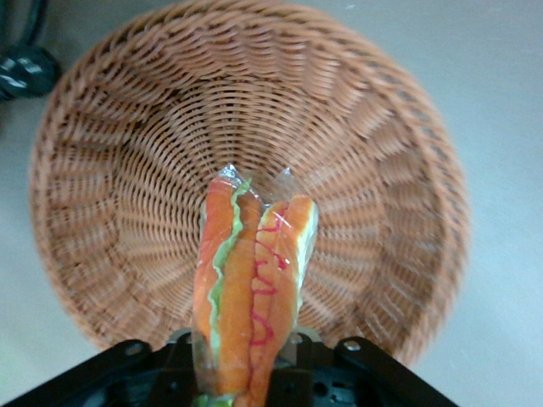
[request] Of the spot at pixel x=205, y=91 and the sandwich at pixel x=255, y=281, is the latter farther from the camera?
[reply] no
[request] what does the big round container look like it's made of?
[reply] Woven wicker or rattan
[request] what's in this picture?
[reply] A black gripper holds a plastic-wrapped hot dog or sandwich, likely a toy, over a round wicker basket on a pale surface.
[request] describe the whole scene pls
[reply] A round brown wicker basket sits on a pale, bluish-grey surface. In front of it, a black gripper at the bottom edge has what looks like a toy hot dog in clear wrap, with a wavy green strip and a reddish-pink squiggle. Part of a dark object with a cable-like piece shows in the top left corner.
